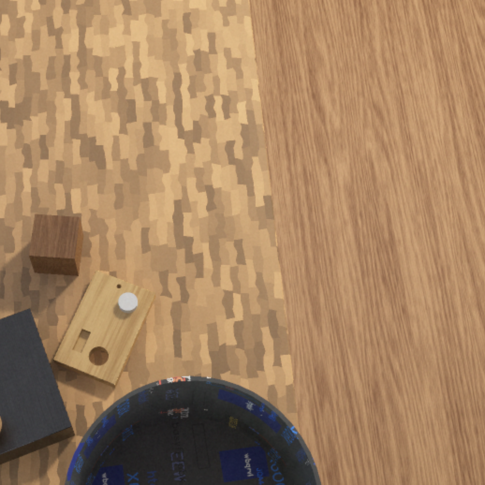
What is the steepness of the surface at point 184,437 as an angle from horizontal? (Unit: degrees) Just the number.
0

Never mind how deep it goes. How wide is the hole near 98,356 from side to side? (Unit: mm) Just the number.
23

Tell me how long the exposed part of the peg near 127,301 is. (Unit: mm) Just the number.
9

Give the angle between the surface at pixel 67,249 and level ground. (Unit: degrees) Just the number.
0

